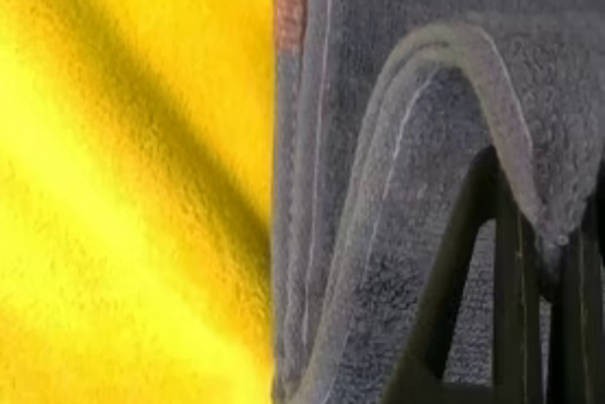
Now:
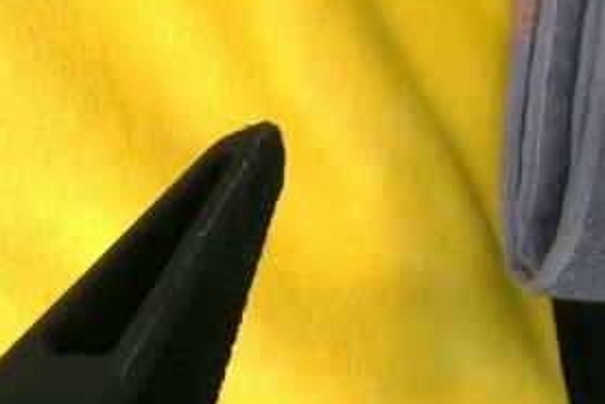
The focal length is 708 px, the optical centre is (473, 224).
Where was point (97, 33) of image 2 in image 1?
out of view
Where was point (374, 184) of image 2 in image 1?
[142, 257]
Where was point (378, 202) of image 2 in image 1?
[152, 278]
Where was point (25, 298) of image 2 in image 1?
out of view
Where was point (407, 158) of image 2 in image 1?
[180, 220]
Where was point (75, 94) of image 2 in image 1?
out of view
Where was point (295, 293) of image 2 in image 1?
[64, 399]
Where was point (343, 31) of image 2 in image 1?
[66, 64]
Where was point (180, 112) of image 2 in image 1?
out of view
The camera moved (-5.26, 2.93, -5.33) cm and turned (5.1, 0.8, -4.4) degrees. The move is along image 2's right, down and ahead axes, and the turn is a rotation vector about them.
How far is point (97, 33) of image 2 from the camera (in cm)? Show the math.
Same point in image 1: out of view, so can't triangulate
Estimated depth ≈ 20.5 cm
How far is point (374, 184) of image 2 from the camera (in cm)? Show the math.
Same point in image 1: (142, 257)
Lens distortion: small
With the camera's turn undone = (142, 257) rotated by (-5.1, -0.8, 4.4) degrees = (124, 295)
Disparity in x = 124 - 374 = -250 px
Pixels from centre = 124 - 473 = -349 px
Depth = (focal length · move right - pixels from centre · move ahead) / disparity = (708 · (-5.26) - (-349) · (-5.33)) / (-250) = (-3724.08 - 1860.17) / (-250) = -5584.25 / (-250) = 22.3 cm
